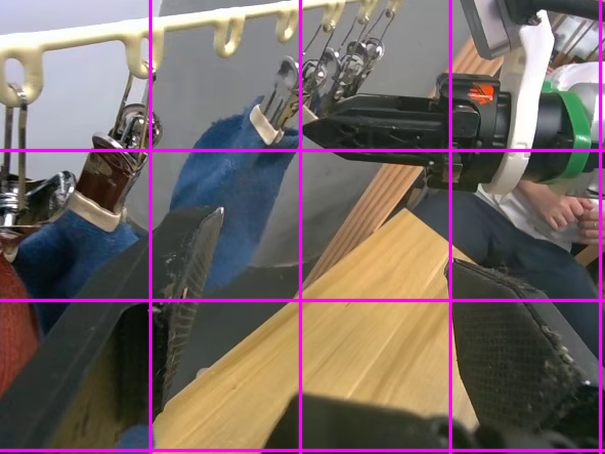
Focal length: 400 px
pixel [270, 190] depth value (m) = 0.250
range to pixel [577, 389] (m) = 0.061
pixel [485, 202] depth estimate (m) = 0.989
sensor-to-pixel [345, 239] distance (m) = 0.741
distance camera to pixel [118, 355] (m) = 0.062
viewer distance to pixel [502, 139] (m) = 0.209
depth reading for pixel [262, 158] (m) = 0.226
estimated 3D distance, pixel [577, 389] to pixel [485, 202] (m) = 1.018
